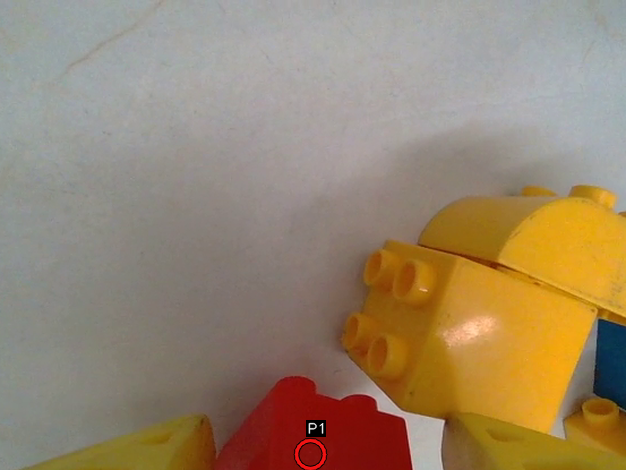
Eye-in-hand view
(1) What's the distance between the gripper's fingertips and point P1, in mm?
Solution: ~13 millimetres
